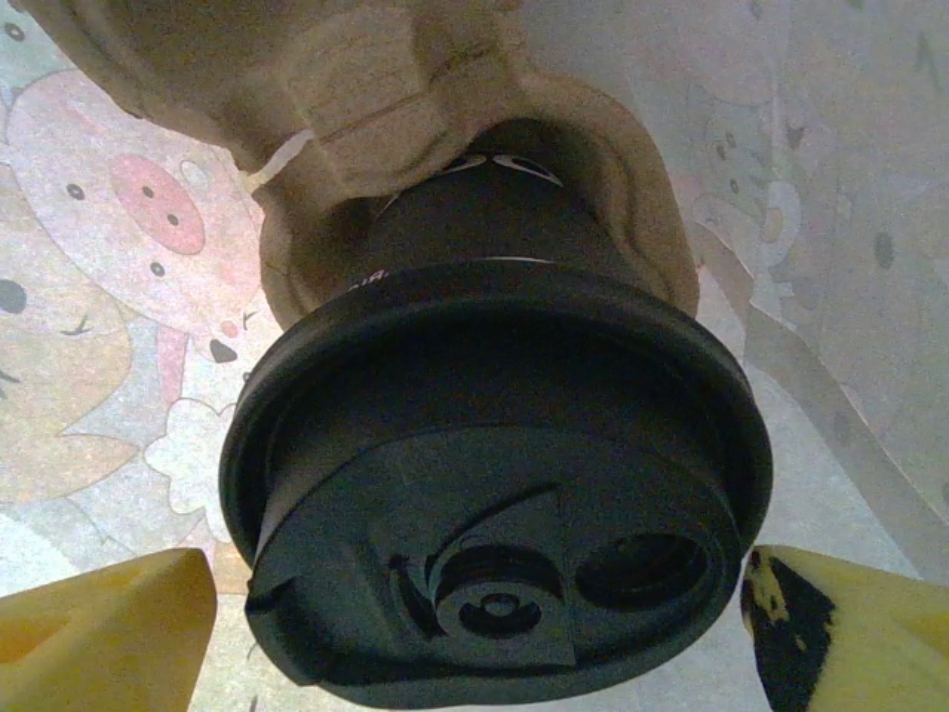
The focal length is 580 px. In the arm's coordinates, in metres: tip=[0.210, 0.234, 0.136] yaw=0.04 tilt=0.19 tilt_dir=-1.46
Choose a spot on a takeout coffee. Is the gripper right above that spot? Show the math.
Takeout coffee: at (497, 490)
Going straight down, the gripper lands at: (477, 577)
Gap right in the picture ~ 0.002 m
Gap up in the picture ~ 0.029 m
Picture right, in the arm's axes = (cos(yaw), sin(yaw)) = (cos(0.04), sin(0.04)) = (0.999, 0.040)
Picture up, in the arm's axes = (-sin(yaw), cos(yaw)) = (-0.040, 0.999)
Move = gap right * picture right + gap up * picture up = 0.002 * (0.999, 0.040) + 0.029 * (-0.040, 0.999) = (0.001, 0.029) m
New position = tip + move = (0.210, 0.234) + (0.001, 0.029) = (0.211, 0.263) m
Distance to move = sqrt(0.001**2 + 0.029**2) = 0.029 m
Lined up (within 0.02 m)? 0.029 >= 0.02, so no
